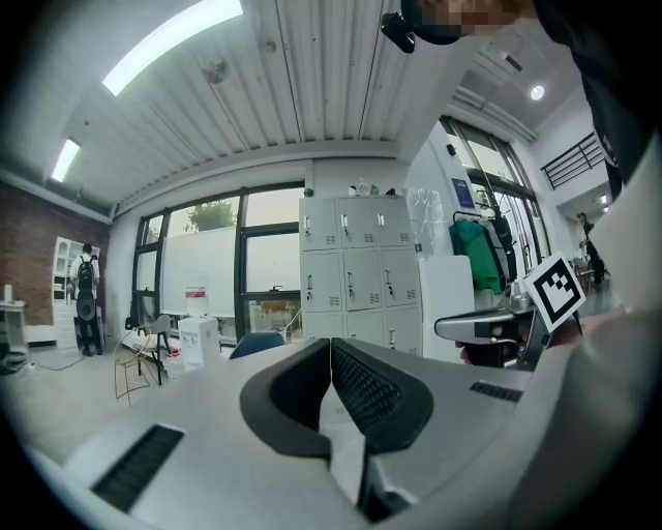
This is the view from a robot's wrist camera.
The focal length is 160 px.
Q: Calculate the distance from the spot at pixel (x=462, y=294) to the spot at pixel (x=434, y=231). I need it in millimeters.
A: 618 mm
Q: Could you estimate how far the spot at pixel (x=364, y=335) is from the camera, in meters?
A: 1.101 m
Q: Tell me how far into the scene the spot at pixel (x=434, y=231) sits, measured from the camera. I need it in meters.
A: 1.290 m
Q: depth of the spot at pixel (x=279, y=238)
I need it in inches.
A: 78.4 in
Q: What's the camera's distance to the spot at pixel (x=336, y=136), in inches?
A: 68.1 in
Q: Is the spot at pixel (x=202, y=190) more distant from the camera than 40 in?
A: yes
